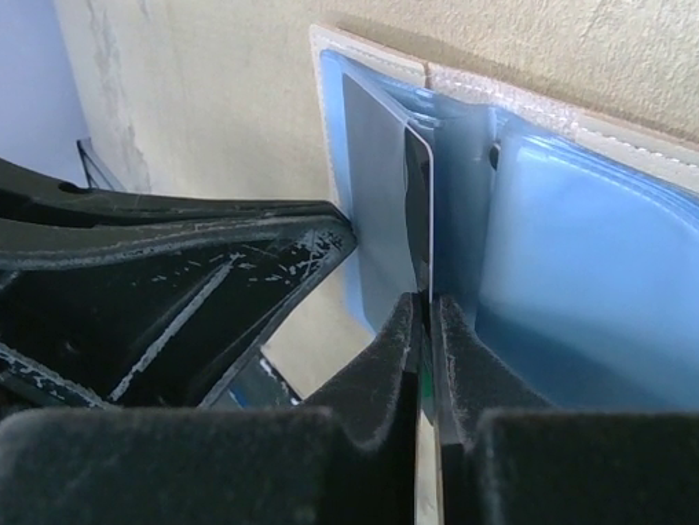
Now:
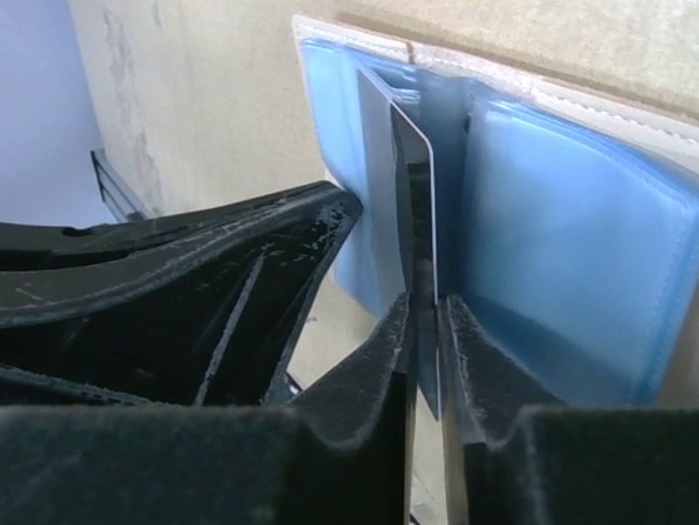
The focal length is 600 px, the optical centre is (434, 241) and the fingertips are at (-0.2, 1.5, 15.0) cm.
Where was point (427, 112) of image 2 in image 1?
[446, 139]
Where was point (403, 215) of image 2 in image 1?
[416, 238]
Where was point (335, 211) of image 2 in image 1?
[321, 239]
